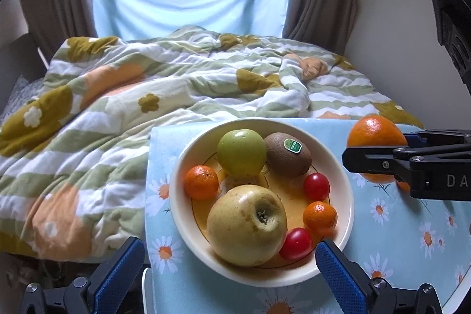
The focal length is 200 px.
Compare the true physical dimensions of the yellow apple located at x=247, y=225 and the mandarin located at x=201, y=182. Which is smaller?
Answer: The mandarin
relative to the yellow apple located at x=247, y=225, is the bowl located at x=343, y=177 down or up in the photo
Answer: Up
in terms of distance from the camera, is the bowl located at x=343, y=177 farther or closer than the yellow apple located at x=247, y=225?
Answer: Farther
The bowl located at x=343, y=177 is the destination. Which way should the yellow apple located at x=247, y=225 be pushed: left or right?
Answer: Right
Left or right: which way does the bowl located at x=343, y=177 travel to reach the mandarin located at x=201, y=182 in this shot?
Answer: Left
